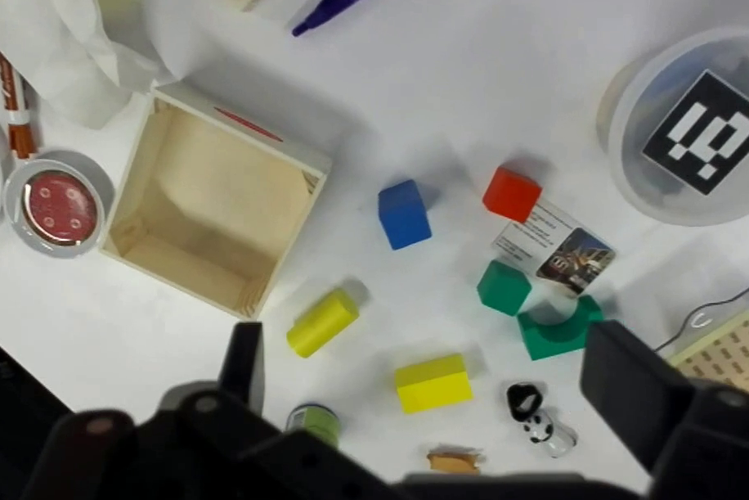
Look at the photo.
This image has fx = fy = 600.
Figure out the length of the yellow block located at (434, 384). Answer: I'd guess 6.1 cm.
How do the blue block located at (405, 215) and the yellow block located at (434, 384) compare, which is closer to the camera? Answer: The closer one is the blue block.
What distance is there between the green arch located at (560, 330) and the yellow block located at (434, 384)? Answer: It comes to 11.1 cm.
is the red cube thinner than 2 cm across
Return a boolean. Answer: false
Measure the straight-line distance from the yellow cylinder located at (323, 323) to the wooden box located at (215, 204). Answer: Estimated: 13.3 cm.
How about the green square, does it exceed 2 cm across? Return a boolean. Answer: true
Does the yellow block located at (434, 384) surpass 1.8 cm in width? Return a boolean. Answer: true
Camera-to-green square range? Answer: It's about 46.1 cm away.
